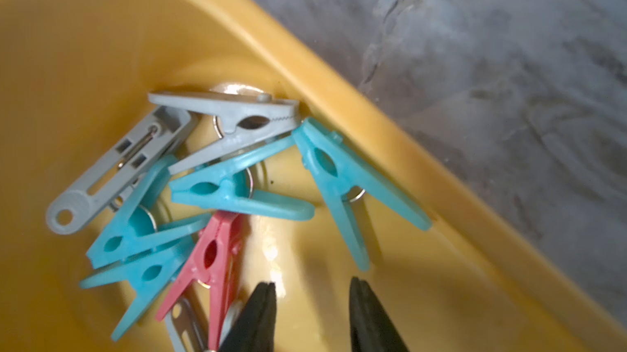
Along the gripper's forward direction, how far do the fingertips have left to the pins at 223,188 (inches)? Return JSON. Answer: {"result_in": 0.9}
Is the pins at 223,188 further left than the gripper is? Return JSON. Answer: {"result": true}
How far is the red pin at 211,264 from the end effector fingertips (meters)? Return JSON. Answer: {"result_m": 0.044}
